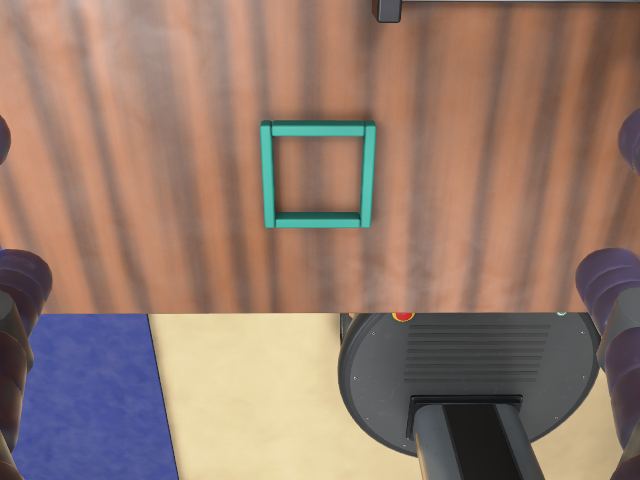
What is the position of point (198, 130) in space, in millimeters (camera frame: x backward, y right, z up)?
(-388, -86, 77)

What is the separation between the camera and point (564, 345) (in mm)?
1198

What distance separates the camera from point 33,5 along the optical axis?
346 millimetres

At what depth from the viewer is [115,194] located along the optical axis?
1.353ft

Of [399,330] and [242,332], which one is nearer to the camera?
[399,330]

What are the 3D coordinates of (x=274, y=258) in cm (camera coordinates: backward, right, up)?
(-44.2, -3.6, -1.5)

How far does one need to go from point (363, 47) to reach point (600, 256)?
0.246m

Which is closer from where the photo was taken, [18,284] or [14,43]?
[18,284]

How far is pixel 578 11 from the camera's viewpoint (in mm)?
352

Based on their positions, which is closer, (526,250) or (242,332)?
(526,250)

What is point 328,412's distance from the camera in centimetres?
166.2

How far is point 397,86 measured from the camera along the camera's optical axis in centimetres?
37.5

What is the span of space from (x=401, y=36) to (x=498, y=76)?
0.072 m

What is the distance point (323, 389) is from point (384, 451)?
1.099ft

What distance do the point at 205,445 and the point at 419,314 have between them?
0.945 m

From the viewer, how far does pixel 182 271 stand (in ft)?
1.469

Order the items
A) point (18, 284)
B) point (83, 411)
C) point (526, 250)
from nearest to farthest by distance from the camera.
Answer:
point (18, 284), point (526, 250), point (83, 411)

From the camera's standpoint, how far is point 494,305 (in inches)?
18.45

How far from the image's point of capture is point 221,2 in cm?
34.7

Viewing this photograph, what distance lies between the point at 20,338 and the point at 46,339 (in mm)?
1518

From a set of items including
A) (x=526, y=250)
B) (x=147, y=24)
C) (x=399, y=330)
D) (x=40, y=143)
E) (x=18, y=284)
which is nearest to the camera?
(x=18, y=284)

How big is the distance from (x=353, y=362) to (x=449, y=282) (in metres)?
0.796

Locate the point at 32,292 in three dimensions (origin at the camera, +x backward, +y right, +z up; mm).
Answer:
(-150, -78, -14)
